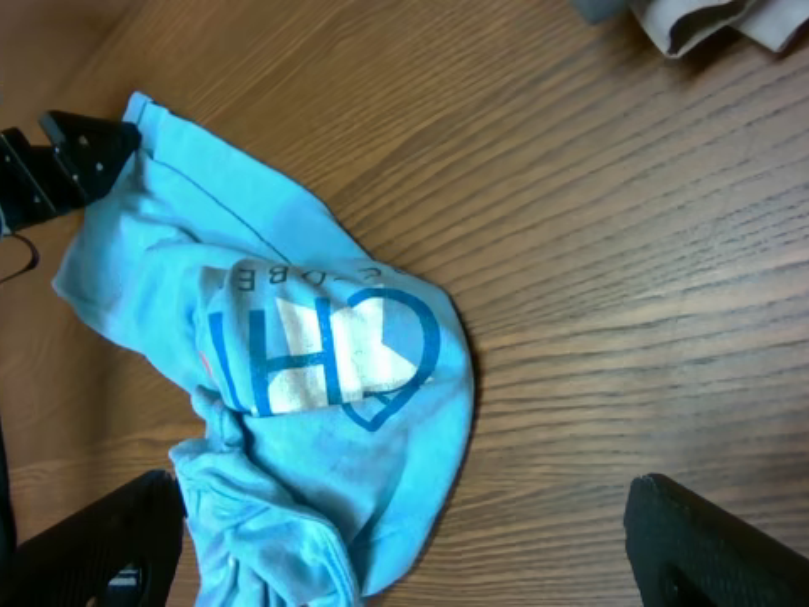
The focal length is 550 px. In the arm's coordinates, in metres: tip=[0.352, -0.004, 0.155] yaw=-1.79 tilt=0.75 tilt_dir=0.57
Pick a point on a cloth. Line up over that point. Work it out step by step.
Cloth: pixel (218, 277)
Where the gripper would land: (619, 407)
Offset right in the image ≈ -0.182 m
Offset up in the image ≈ 0.060 m
Image right, in the arm's axes = (cos(yaw), sin(yaw)) = (cos(-1.79), sin(-1.79)) = (-0.217, -0.976)
Image up, in the arm's axes = (-sin(yaw), cos(yaw)) = (0.976, -0.217)
Move = offset right × image right + offset up × image up = -0.182 × (-0.217, -0.976) + 0.060 × (0.976, -0.217) = (0.098, 0.165) m
Goal = tip + move = (0.352, -0.004) + (0.098, 0.165) = (0.450, 0.161) m
Length of the move = √(0.098² + 0.165²) = 0.192 m
Lined up before the move (within 0.02 m)? 0.192 ≥ 0.02, so no
